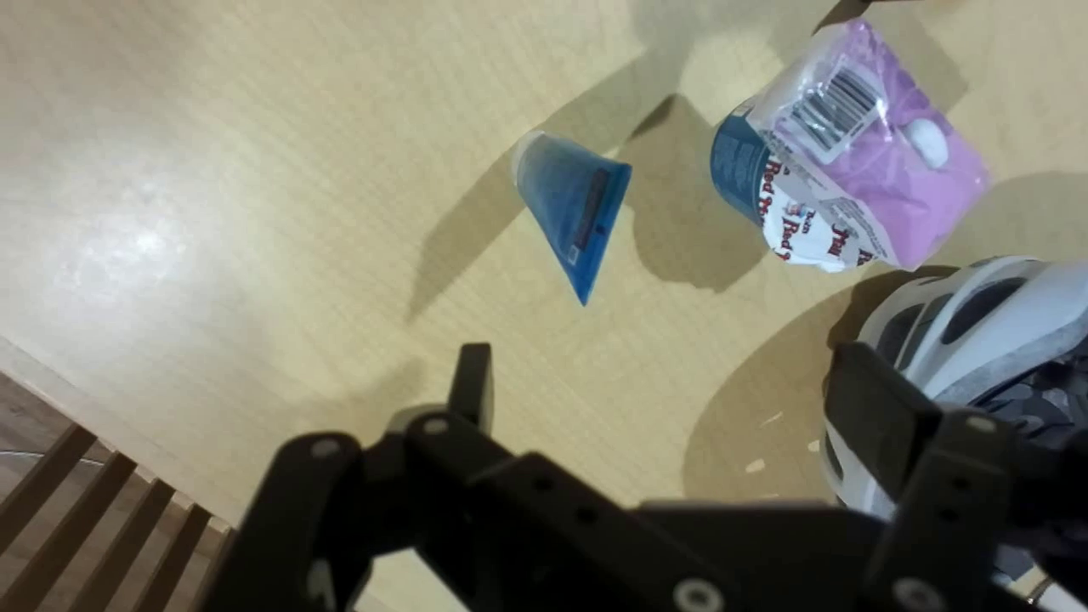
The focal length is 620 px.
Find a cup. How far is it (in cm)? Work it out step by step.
Position in the image: (737, 161)
Edge pixels: (719, 126), (832, 271)
Size in the image = √((832 − 719)² + (271 − 126)²) = 184 px
Real size ≈ 10.7 cm
Distance from the camera = focal length × real size / size in the image = 620 × 10.7 / 184 = 36.1 cm
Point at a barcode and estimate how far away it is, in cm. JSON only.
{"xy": [833, 111], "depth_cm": 26.9}
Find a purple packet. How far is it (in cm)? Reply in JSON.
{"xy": [888, 167], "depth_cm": 27.1}
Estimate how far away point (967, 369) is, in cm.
31.5
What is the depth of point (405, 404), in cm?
40.1
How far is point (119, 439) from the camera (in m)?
0.373
